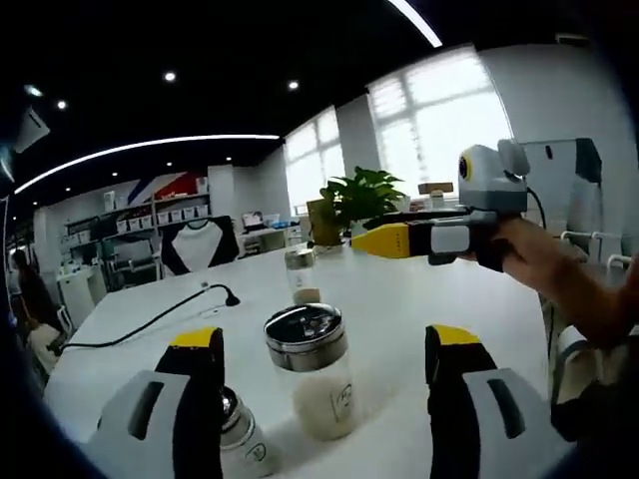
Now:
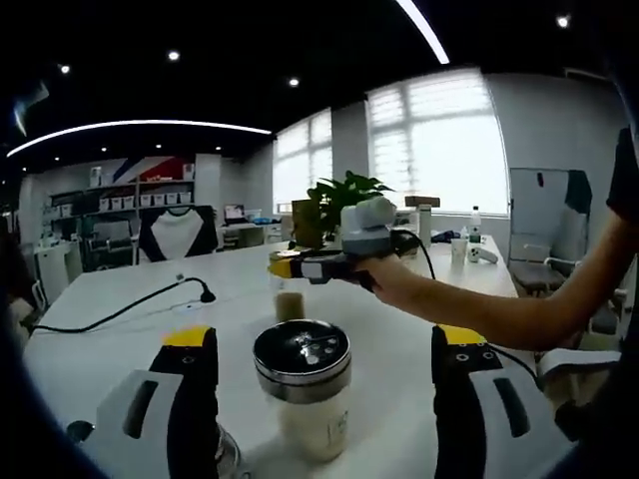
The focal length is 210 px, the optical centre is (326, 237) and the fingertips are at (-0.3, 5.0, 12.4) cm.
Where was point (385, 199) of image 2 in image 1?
[396, 190]
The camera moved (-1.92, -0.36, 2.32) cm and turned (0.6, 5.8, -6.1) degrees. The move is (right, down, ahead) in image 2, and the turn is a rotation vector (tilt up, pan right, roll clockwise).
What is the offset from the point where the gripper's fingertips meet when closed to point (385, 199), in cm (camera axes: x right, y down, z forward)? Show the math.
Match in image 1: (396, 190)
Lens distortion: small
Without the rotation = (396, 190) rotated by (-0.6, -5.8, 6.1) degrees = (377, 200)
Shift in x = 377 - 385 = -8 px, too small to triangulate
Depth: about 25.5 cm
Right of the camera: about 7.5 cm
Down from the camera: about -4.9 cm
From the fingertips = (right, down, depth) - fingertips = (7.5, -4.9, 25.5) - (-0.3, 5.0, 12.4) = (7.8, -9.9, 13.1) cm
Between the fingers? no
